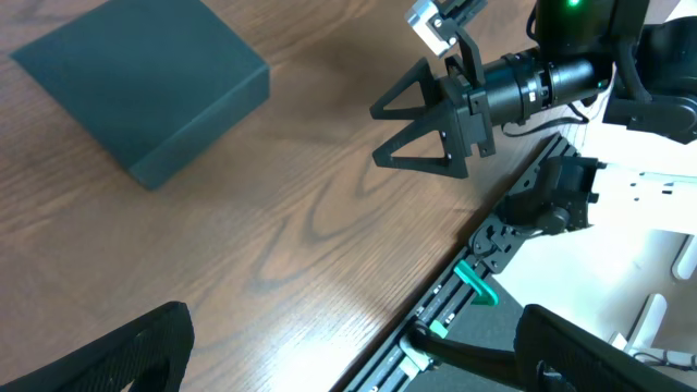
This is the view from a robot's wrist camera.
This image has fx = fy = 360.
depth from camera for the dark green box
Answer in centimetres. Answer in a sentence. The dark green box sits 39.9 cm from the camera.
